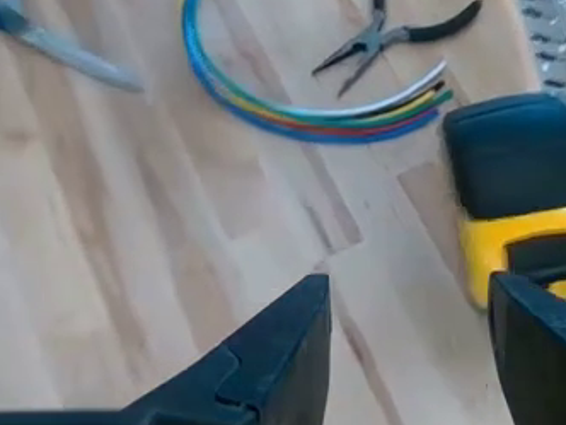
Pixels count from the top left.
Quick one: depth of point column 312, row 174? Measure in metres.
Estimated at 0.404 metres.
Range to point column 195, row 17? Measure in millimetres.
Depth: 446 millimetres.
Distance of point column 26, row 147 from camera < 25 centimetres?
No
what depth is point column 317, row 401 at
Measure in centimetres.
It's about 8.9 centimetres away.
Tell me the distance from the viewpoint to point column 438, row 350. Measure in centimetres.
The depth is 36.2 centimetres.
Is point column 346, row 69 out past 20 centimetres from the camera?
Yes
